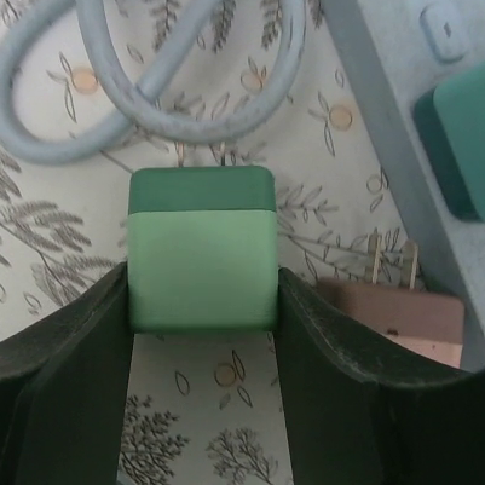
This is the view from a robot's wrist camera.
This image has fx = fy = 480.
Operator: If someone said the green plug at 202,249 is to the right of the strip in this photo, would they be wrong?
Robot: Yes
Operator: Does nudging the pink plug at 414,313 toward the left edge of the picture mean closing in on the green plug at 202,249 sideways?
Robot: Yes
Operator: Which way should the gripper drift, right or left, to steer clear of the strip?
Robot: Left
